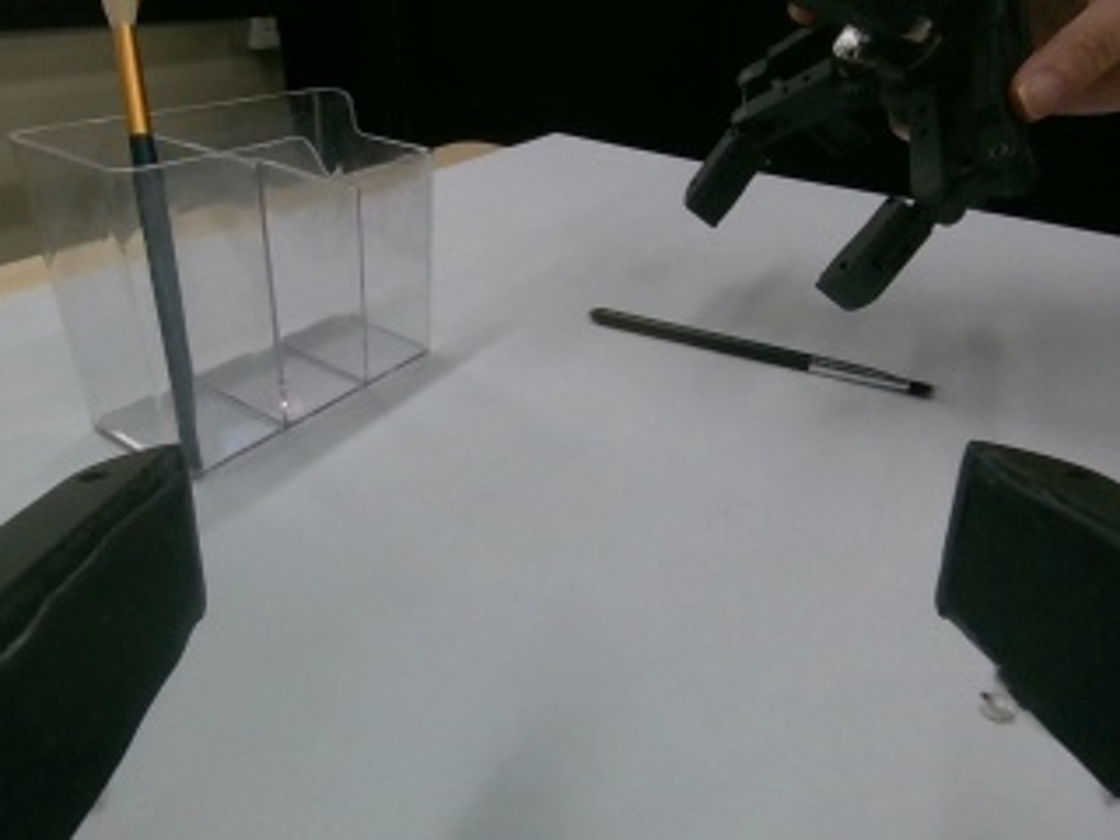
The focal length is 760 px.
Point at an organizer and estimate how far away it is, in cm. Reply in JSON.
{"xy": [285, 197], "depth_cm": 23.6}
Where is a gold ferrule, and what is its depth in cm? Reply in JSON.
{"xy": [131, 68], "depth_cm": 24.1}
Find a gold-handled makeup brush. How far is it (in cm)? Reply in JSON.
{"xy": [176, 341], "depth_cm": 22.4}
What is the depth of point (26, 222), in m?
1.44
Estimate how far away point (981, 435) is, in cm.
29.6
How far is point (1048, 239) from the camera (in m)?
0.50
